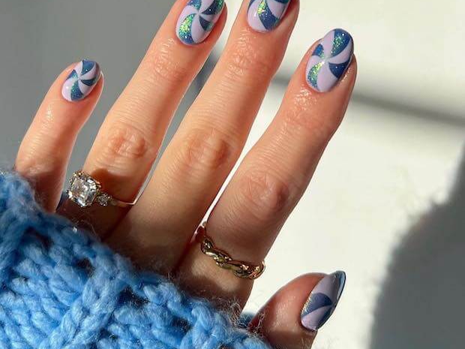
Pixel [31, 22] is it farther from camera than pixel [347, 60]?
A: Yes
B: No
A
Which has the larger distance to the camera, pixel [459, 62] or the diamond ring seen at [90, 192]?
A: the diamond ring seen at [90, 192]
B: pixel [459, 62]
B
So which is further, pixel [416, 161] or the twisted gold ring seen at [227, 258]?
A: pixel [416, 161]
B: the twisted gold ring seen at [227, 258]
A
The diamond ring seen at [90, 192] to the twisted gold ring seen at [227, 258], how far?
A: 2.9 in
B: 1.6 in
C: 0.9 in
B
